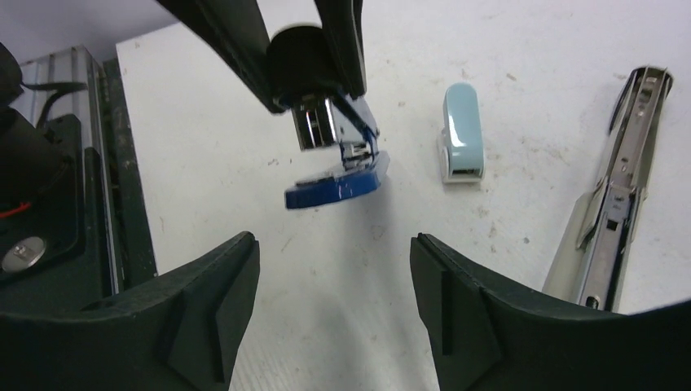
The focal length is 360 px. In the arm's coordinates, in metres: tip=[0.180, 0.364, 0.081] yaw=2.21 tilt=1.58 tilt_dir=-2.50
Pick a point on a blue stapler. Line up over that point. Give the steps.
Blue stapler: at (459, 142)
Spot straight below the gripper: (335, 238)
Offset right in the image ≈ 0.077 m
Offset up in the image ≈ 0.100 m
Image right, in the arm's axes = (cos(yaw), sin(yaw)) = (cos(2.21), sin(2.21)) = (-0.597, 0.803)
Image up, in the arm's axes = (-sin(yaw), cos(yaw)) = (-0.803, -0.597)
Move = offset right * image right + offset up * image up = 0.077 * (-0.597, 0.803) + 0.100 * (-0.803, -0.597) = (-0.126, 0.002) m
New position = tip + move = (0.180, 0.364) + (-0.126, 0.002) = (0.054, 0.366) m
Distance to move = sqrt((-0.126)^2 + 0.002^2) = 0.126 m
Lined up already (within 0.02 m)? 0.126 >= 0.02, so no
